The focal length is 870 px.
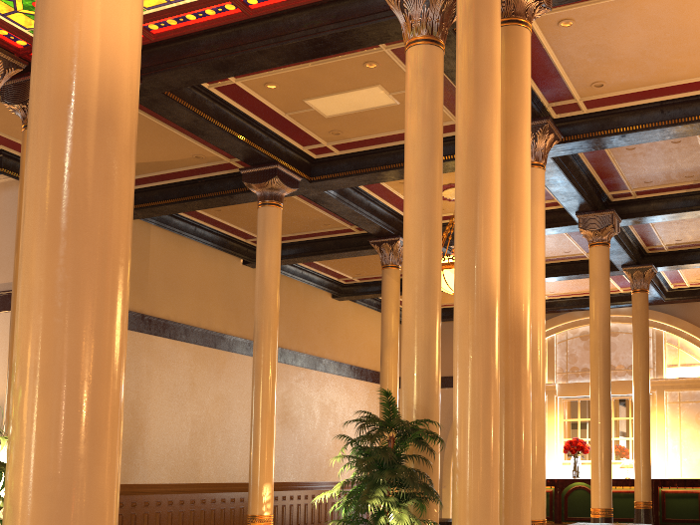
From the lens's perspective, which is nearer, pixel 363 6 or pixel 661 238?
pixel 363 6

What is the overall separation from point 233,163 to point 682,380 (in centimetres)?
1361

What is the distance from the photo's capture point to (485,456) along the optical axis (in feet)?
20.1

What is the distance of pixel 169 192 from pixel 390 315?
14.6 ft

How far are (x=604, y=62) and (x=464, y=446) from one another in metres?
5.80

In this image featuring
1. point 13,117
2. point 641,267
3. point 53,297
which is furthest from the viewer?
point 641,267

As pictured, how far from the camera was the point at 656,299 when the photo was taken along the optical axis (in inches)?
841

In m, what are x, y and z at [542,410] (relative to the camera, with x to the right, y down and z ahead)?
(2.38, 1.80, 10.33)

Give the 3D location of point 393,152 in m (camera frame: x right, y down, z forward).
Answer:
(0.63, -1.57, 12.91)

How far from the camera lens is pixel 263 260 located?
12.7 metres

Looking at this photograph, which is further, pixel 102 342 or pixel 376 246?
pixel 376 246

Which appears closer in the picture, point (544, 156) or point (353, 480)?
point (353, 480)

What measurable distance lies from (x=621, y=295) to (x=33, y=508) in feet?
68.8

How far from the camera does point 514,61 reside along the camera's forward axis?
767 cm

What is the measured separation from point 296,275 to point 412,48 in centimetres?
1209

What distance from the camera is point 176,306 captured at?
1670cm

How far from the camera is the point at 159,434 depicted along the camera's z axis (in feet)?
52.0

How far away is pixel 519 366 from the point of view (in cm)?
703

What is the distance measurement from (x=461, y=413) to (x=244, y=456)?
12467mm

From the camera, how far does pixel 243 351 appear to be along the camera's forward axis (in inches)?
723

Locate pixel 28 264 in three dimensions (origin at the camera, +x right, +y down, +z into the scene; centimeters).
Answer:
(-103, 2, 293)

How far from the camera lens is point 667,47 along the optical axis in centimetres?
980

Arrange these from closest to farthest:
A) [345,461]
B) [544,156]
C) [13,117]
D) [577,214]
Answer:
[544,156] < [13,117] < [577,214] < [345,461]
